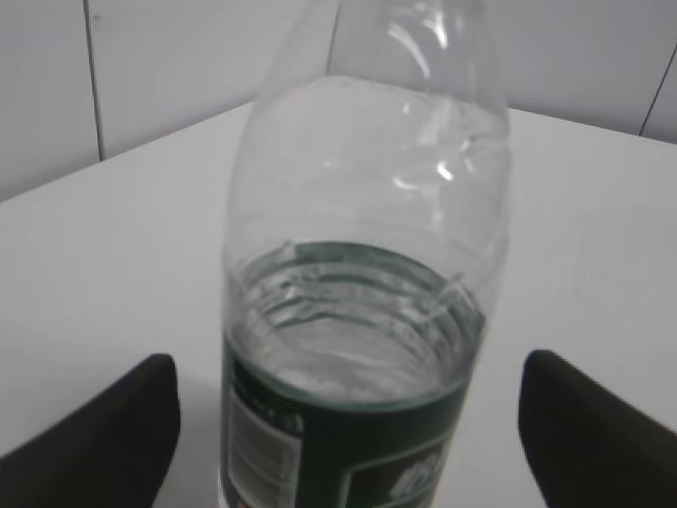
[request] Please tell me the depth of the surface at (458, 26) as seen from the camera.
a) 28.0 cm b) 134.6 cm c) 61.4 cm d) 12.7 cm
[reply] c) 61.4 cm
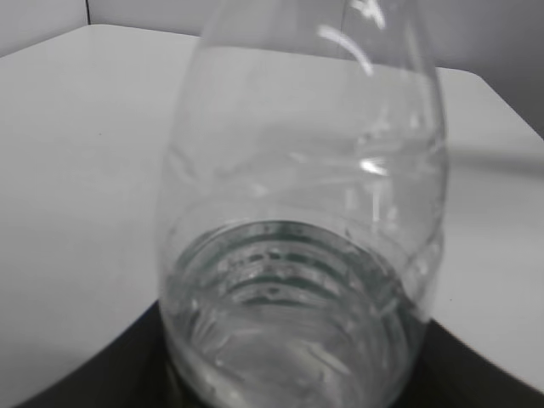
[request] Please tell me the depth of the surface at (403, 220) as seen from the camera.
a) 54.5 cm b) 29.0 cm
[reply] b) 29.0 cm
